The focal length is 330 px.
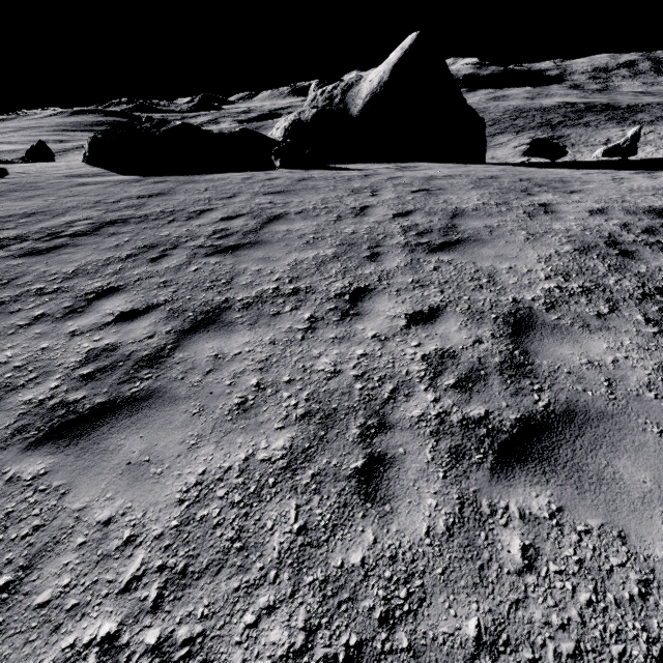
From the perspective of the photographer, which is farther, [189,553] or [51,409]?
[51,409]

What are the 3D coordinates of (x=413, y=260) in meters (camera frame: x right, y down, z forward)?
(1.41, -1.22, 5.69)

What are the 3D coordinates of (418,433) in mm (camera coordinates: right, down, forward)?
(762, 899, 2922)

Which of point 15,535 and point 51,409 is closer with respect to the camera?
point 15,535

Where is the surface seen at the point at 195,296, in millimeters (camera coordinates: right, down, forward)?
(-2106, -537, 5125)

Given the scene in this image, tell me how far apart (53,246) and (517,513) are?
939 centimetres

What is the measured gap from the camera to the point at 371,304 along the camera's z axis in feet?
15.3

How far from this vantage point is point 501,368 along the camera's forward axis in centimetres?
349

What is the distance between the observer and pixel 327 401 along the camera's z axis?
3281 millimetres

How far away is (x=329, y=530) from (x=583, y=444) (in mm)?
2179

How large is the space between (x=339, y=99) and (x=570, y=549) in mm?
23833

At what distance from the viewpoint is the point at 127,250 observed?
22.3 feet

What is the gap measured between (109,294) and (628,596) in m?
6.67

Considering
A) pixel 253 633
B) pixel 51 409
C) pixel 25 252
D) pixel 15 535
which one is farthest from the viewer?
pixel 25 252

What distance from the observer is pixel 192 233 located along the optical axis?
24.1ft

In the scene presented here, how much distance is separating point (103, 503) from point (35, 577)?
0.52 meters

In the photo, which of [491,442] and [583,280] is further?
[583,280]

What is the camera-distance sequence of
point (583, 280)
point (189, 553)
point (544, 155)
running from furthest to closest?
1. point (544, 155)
2. point (583, 280)
3. point (189, 553)

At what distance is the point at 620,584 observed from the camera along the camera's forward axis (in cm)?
199

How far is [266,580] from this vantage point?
213cm

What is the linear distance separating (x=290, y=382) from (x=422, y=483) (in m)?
1.61

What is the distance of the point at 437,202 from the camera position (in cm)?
822

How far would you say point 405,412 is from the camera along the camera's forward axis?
3109 mm
